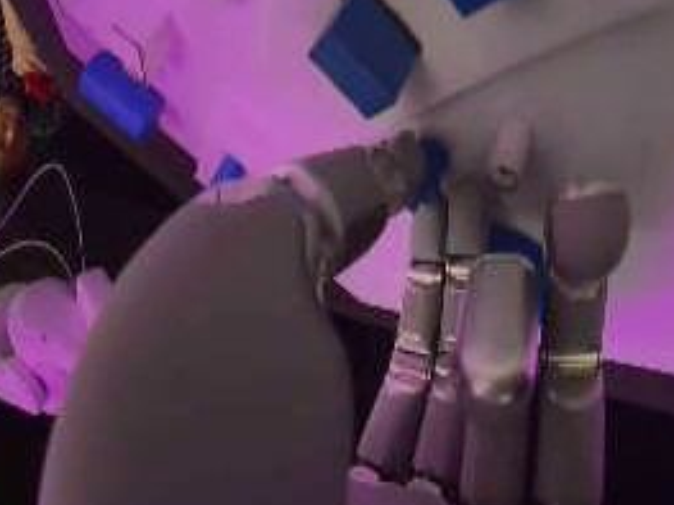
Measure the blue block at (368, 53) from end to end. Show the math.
Real span ≈ 2.0 cm
Opposite edges: (334, 16), (400, 88)
Apparent span = √((400 - 334)² + (88 - 16)²) = 98 px
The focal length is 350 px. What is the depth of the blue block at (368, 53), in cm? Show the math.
Depth = focal length · real span / apparent span = 350 · 2.0 / 98 = 7.1 cm
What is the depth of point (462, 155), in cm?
11.1
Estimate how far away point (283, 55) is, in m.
0.118
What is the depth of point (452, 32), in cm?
7.2
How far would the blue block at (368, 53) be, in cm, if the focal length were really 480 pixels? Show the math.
Depth = focal length · real span / apparent span = 480 · 2.0 / 98 = 9.8 cm
